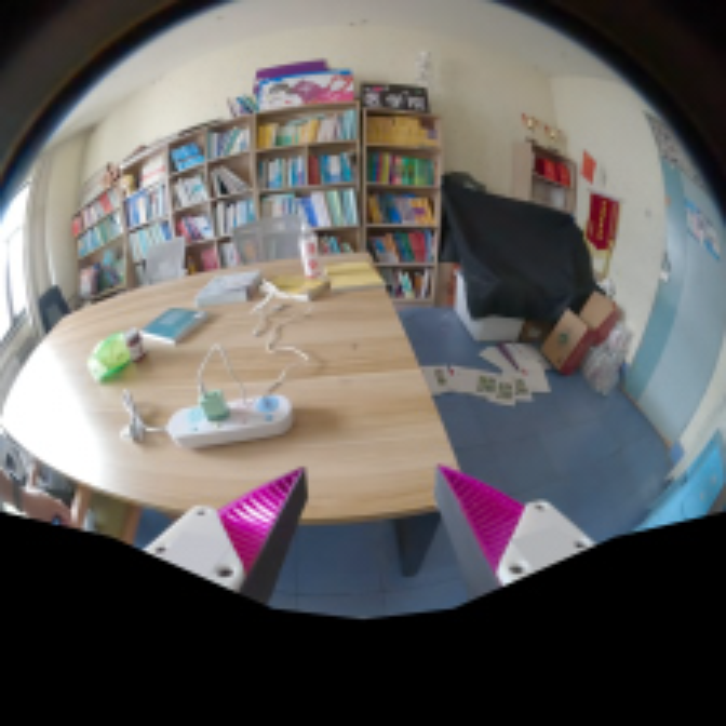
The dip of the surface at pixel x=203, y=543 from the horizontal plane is 34 deg.
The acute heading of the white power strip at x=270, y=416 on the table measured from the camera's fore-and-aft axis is 73 deg.
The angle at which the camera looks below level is 37 deg.
